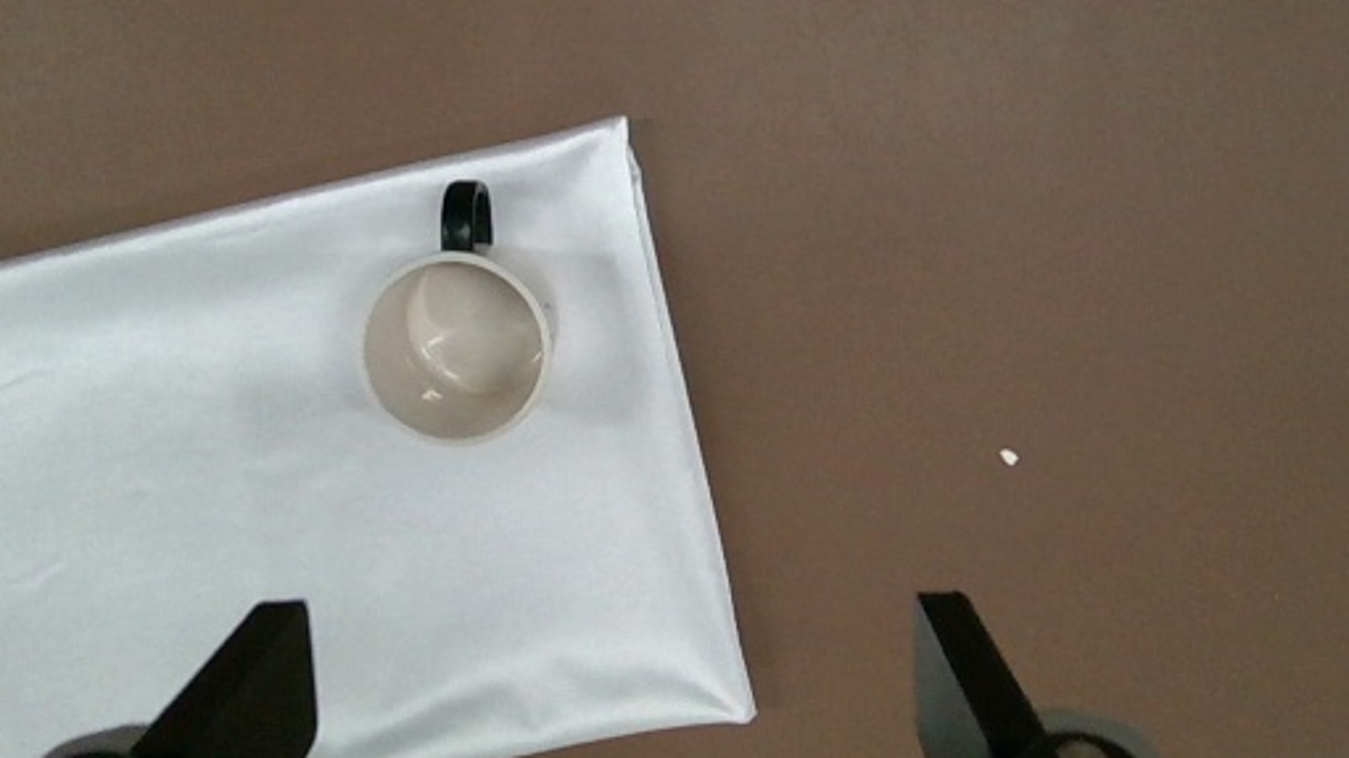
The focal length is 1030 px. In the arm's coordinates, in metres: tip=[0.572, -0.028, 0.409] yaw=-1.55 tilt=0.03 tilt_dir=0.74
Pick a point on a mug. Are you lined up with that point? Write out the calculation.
Mug: pixel (458, 342)
Spot straight below the gripper: (674, 278)
Gap right in the image: about -0.122 m
Gap up in the image: about -0.034 m
Image right, in the arm's axes = (cos(yaw), sin(yaw)) = (cos(-1.55), sin(-1.55)) = (0.021, -1.000)
Image up, in the arm's axes = (-sin(yaw), cos(yaw)) = (1.000, 0.021)
Move = gap right * image right + gap up * image up = -0.122 * (0.021, -1.000) + (-0.034) * (1.000, 0.021) = (-0.037, 0.121) m
New position = tip + move = (0.572, -0.028) + (-0.037, 0.121) = (0.535, 0.093) m
Distance to move = sqrt((-0.037)^2 + 0.121^2) = 0.127 m
Lined up (within 0.02 m)? 0.127 >= 0.02, so no
